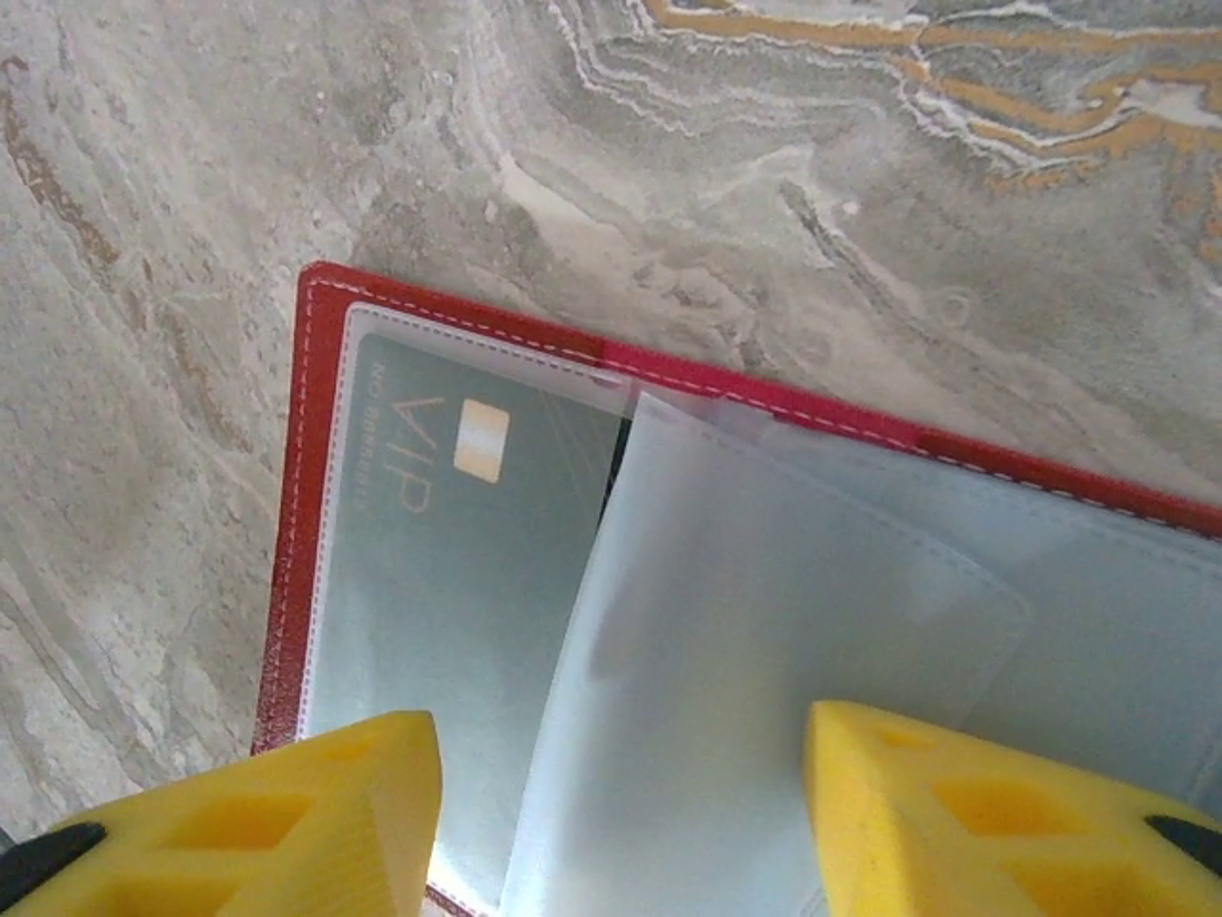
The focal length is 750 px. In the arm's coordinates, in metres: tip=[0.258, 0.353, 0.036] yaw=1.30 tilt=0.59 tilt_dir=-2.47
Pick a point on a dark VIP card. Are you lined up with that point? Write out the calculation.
Dark VIP card: pixel (472, 478)
Spot straight below the gripper: (659, 707)
Error right in the image ≈ -0.031 m
Error up in the image ≈ 0.031 m
Image right, in the arm's axes = (cos(yaw), sin(yaw)) = (cos(1.30), sin(1.30)) = (0.267, 0.964)
Image up, in the arm's axes = (-sin(yaw), cos(yaw)) = (-0.964, 0.267)
Move = error right * image right + error up * image up = -0.031 * (0.267, 0.964) + 0.031 * (-0.964, 0.267) = (-0.038, -0.022) m
New position = tip + move = (0.258, 0.353) + (-0.038, -0.022) = (0.220, 0.331) m
Distance to move = sqrt((-0.038)^2 + (-0.022)^2) = 0.044 m
Lined up (within 0.02 m)? 0.044 >= 0.02, so no
